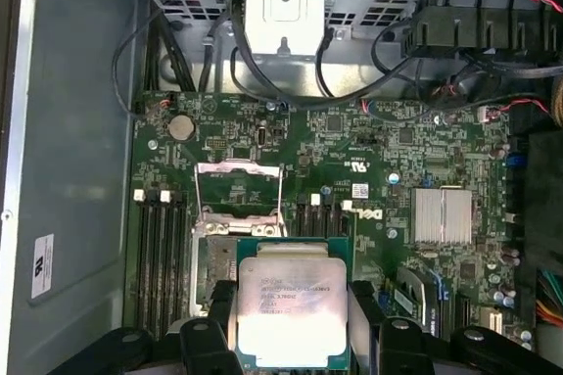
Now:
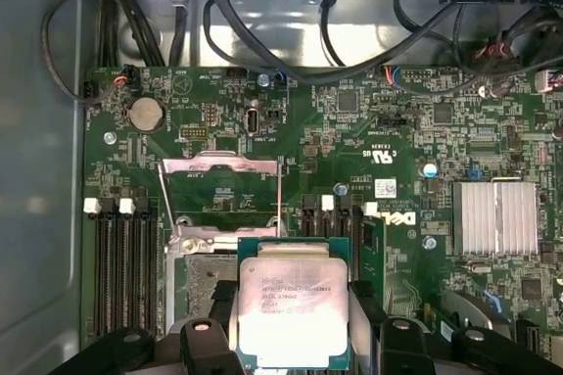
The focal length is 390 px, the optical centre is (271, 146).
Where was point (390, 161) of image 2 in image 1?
[364, 170]
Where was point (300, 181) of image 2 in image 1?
[295, 183]
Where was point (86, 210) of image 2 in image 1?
[135, 198]
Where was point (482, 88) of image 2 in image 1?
[436, 117]
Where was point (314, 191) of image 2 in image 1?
[306, 191]
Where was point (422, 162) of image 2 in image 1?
[388, 171]
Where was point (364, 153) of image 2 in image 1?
[345, 163]
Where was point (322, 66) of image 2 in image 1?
[316, 95]
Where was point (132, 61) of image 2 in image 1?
[170, 85]
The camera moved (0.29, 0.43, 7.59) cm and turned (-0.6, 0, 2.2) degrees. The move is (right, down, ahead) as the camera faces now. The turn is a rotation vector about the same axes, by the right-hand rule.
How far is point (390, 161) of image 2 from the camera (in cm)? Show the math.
Match in image 1: (364, 170)
Lens distortion: small
Corrected for the turn = (364, 170) rotated by (0.6, 0, -2.2) degrees = (365, 162)
Shift in x = 365 - 390 = -25 px
Pixels from centre = 365 - 271 = 94 px
Depth = (focal length * move right - pixels from centre * move ahead) / shift = (390 * 0.29 - 94 * 7.59) / (-25) = (113.1 - 713.46) / (-25) = -600.36 / (-25) = 24.0 cm
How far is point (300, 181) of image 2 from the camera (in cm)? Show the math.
Match in image 1: (295, 183)
Lens distortion: small
Corrected for the turn = (295, 183) rotated by (0.6, 0, -2.2) degrees = (296, 178)
Shift in x = 296 - 300 = -4 px, too small to triangulate
Depth by eye ~ 23.6 cm
